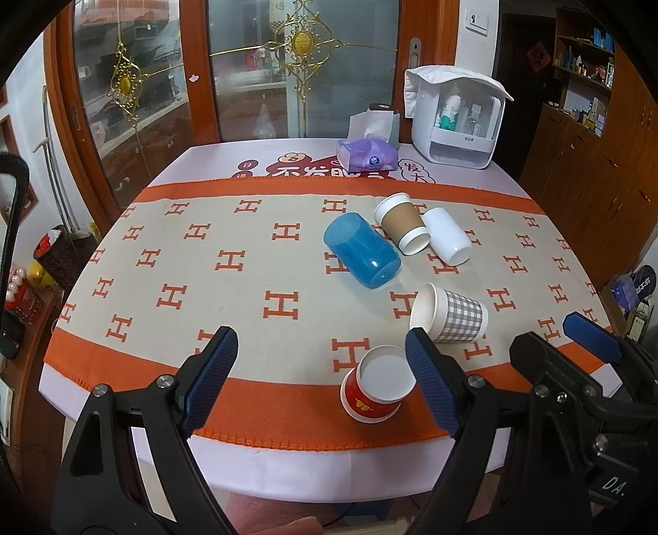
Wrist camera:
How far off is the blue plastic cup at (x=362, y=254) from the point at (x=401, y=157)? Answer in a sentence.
The straight-line distance between the point at (x=401, y=157) and the blue plastic cup at (x=362, y=254) is 492 mm.
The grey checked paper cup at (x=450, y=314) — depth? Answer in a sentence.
The grey checked paper cup at (x=450, y=314) appears at a camera distance of 257 mm.
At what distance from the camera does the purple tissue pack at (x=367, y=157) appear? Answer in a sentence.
The distance from the camera to the purple tissue pack at (x=367, y=157) comes out to 582 mm.
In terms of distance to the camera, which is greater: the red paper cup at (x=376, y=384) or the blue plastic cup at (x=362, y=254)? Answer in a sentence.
Of the red paper cup at (x=376, y=384) and the blue plastic cup at (x=362, y=254), the more remote from the camera is the blue plastic cup.
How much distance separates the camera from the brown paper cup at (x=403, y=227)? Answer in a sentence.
The brown paper cup at (x=403, y=227) appears at a camera distance of 383 mm.
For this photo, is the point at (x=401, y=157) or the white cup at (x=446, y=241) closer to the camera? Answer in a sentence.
From the camera's viewpoint, the closer of the point at (x=401, y=157) and the white cup at (x=446, y=241) is the white cup at (x=446, y=241).
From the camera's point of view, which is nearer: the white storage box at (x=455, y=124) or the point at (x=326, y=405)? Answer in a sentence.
Depth-wise, of the white storage box at (x=455, y=124) and the point at (x=326, y=405), the nearer is the point at (x=326, y=405).
